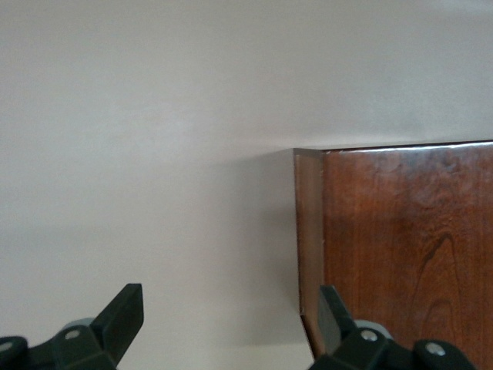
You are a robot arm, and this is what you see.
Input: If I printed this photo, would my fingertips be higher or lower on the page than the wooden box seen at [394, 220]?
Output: lower
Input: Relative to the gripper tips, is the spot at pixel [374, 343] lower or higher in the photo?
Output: lower
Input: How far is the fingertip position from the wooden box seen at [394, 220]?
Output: around 28.7 centimetres
